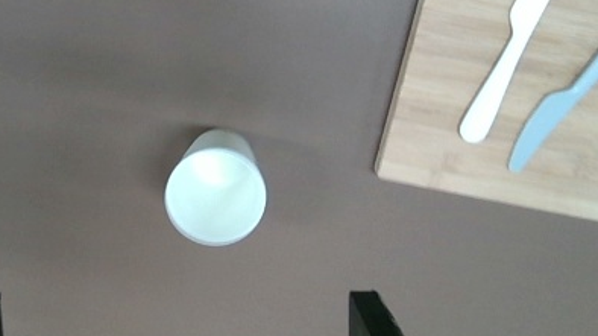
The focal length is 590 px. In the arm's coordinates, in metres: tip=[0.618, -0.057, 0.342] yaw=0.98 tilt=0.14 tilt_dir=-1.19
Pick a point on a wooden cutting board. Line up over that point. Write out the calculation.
Wooden cutting board: at (454, 70)
Where the gripper would land: (230, 63)
Offset right in the picture ≈ 0.185 m
Offset up in the picture ≈ -0.005 m
Picture right, in the arm's axes = (cos(yaw), sin(yaw)) = (cos(0.98), sin(0.98)) = (0.557, 0.830)
Picture up, in the arm's axes = (-sin(yaw), cos(yaw)) = (-0.830, 0.557)
Move = offset right × picture right + offset up × picture up = 0.185 × (0.557, 0.830) + (-0.005) × (-0.830, 0.557) = (0.107, 0.151) m
Target = tip + move = (0.618, -0.057) + (0.107, 0.151) = (0.725, 0.094) m
Length of the move = √(0.107² + 0.151²) = 0.185 m
Already lined up (within 0.02 m)? 0.185 ≥ 0.02, so no
